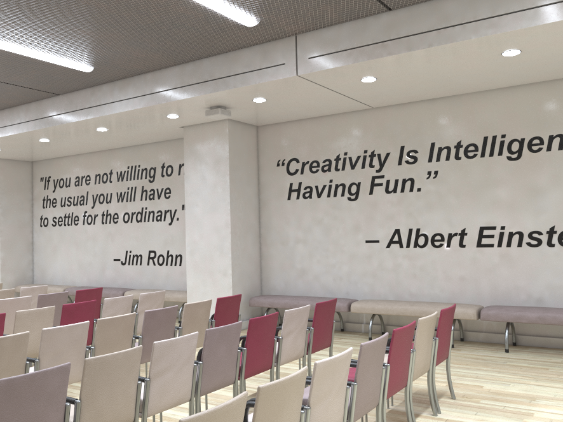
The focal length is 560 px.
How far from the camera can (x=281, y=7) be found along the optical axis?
19.7ft

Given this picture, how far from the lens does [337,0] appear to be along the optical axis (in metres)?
5.90

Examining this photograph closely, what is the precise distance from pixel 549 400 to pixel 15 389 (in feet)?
14.9

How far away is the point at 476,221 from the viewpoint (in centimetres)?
803

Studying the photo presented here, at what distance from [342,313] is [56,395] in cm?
643

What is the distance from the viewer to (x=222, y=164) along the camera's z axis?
9400 millimetres

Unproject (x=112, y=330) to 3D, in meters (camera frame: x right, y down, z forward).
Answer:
(-1.50, 1.07, 4.97)

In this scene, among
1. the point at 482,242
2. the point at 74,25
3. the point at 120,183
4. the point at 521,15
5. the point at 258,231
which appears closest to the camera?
the point at 521,15

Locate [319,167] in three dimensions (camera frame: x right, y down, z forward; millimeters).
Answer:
(626, -718, 9382)

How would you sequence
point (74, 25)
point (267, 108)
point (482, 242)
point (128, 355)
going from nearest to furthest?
point (128, 355) < point (74, 25) < point (482, 242) < point (267, 108)

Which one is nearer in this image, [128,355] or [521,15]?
[128,355]

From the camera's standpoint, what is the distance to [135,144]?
454 inches

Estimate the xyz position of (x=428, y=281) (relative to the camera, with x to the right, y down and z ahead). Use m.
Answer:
(2.16, 1.04, 8.37)

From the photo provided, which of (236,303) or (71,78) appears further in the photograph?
(71,78)

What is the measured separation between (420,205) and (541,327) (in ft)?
7.52

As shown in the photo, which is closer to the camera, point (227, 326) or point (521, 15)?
point (227, 326)

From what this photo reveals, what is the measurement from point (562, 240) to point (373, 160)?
2.87 meters

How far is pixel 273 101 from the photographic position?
26.9 feet

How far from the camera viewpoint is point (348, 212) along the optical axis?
908 centimetres

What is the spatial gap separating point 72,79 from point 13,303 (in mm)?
3525

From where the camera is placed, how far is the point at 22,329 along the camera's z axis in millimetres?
5569

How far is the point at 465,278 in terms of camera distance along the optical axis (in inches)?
318

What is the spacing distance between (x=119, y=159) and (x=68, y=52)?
490 cm
